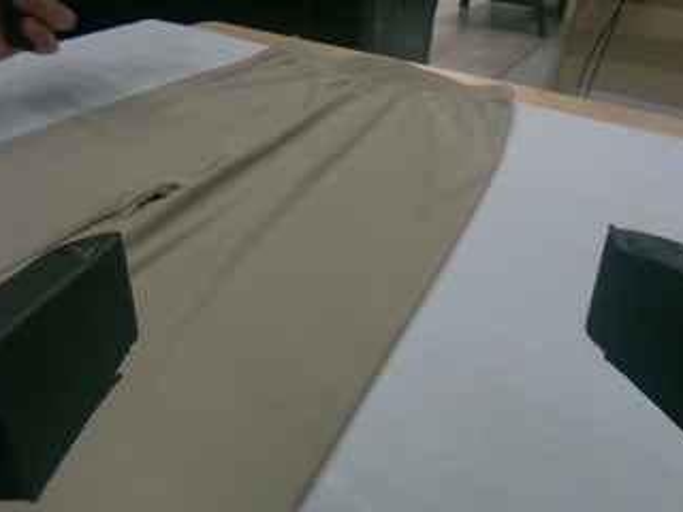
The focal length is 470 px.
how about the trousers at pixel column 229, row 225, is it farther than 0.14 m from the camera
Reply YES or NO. YES
